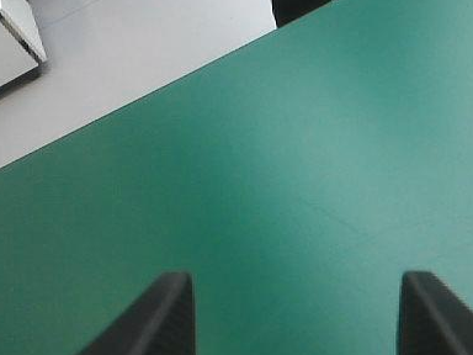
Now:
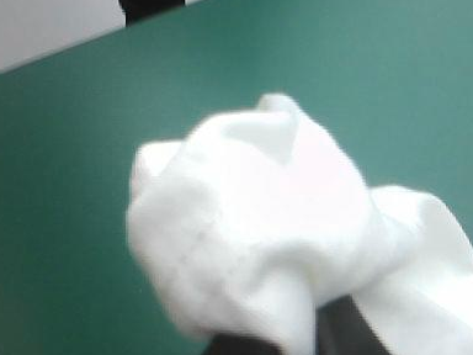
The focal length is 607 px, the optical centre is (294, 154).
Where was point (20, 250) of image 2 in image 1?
[210, 215]
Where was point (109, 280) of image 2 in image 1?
[283, 236]
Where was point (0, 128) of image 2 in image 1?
[190, 122]
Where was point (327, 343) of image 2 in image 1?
on the gripper
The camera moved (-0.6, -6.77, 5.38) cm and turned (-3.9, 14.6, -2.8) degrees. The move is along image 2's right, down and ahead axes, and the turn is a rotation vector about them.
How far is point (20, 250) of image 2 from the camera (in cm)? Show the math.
In image 1: (210, 215)
Lens distortion: small
With the camera's turn undone = (210, 215) rotated by (3.9, -14.6, 2.8) degrees = (41, 168)
Shift in y = 168 - 250 = -82 px
Pixels from centre = 168 - 154 = 14 px
Depth = (focal length * move down - pixels from centre * move ahead) / shift = (607 * (-6.77) - 14 * 5.38) / (-82) = (-4109.39 - 75.32) / (-82) = -4184.71 / (-82) = 51.0 cm
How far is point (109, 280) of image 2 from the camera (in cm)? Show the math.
In image 1: (283, 236)
Lens distortion: small
With the camera's turn undone = (283, 236) rotated by (3.9, -14.6, 2.8) degrees = (122, 192)
Shift in y = 192 - 280 = -88 px
Pixels from centre = 192 - 154 = 38 px
Depth = (focal length * move down - pixels from centre * move ahead) / shift = (607 * (-6.77) - 38 * 5.38) / (-88) = (-4109.39 - 204.44) / (-88) = -4313.83 / (-88) = 49.0 cm
